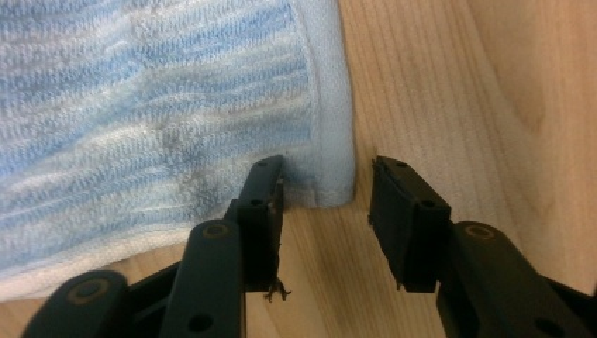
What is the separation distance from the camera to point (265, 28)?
0.315 feet

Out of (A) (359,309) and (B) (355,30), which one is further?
(A) (359,309)

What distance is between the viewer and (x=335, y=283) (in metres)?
0.12

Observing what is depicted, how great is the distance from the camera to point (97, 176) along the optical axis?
0.348 ft

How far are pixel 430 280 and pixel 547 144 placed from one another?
75 mm

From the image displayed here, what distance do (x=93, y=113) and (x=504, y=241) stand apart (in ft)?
0.40

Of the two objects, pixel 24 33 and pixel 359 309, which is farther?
pixel 359 309

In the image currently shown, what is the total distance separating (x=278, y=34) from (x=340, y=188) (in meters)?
0.06

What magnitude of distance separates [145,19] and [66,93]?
0.04m

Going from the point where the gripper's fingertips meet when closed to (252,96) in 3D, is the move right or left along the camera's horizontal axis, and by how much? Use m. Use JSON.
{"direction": "left", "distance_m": 0.024}

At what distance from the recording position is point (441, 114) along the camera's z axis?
105 millimetres

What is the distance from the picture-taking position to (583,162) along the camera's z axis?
0.11 metres

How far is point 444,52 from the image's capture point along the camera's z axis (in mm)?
100

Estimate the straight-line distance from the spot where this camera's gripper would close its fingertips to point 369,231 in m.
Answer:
0.03

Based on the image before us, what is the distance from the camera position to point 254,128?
105mm

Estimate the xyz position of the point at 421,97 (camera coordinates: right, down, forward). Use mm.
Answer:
(42, -24, 103)

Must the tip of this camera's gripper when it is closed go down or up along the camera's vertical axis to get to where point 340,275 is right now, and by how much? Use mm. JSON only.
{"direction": "down", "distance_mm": 35}

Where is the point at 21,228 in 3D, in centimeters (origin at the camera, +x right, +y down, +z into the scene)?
(-10.0, 2.2, 11.0)

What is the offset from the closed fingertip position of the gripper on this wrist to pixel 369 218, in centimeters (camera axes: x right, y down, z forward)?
(1.8, 1.2, 0.1)

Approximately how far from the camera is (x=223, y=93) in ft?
0.33

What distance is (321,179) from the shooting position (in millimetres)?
109

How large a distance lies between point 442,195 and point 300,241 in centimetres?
5.5

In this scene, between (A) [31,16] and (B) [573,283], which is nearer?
(A) [31,16]

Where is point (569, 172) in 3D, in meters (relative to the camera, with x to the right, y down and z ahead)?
(0.100, 0.001, 0.112)

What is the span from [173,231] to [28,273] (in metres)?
0.06
